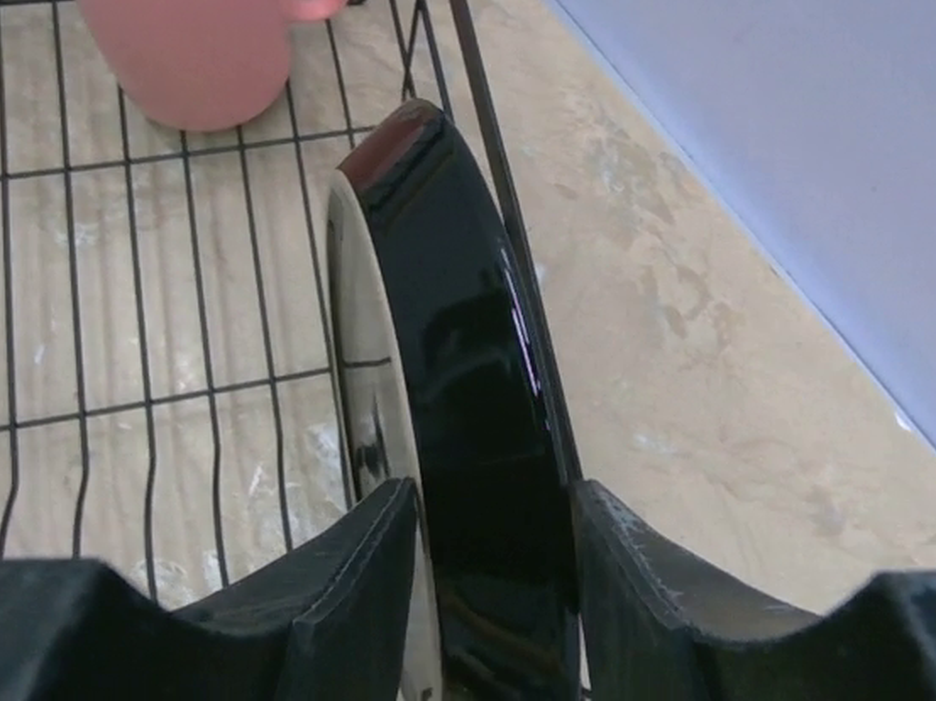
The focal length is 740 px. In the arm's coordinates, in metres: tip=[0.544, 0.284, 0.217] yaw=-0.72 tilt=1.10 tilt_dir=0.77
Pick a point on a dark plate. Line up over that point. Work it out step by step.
Dark plate: pixel (468, 331)
Going straight down, the gripper lands at: (492, 485)
Offset right in the picture ≈ -0.008 m
Offset up in the picture ≈ 0.023 m
Picture right, in the arm's axes = (cos(yaw), sin(yaw)) = (cos(-0.72), sin(-0.72)) = (0.752, -0.659)
Picture up, in the arm's axes = (-sin(yaw), cos(yaw)) = (0.659, 0.752)
Move = offset right * picture right + offset up * picture up = -0.008 * (0.752, -0.659) + 0.023 * (0.659, 0.752) = (0.009, 0.023) m
Target = tip + move = (0.544, 0.284) + (0.009, 0.023) = (0.553, 0.307) m
Length of the move = sqrt(0.009^2 + 0.023^2) = 0.025 m
Lined up before the move (within 0.02 m)? 0.025 >= 0.02, so no
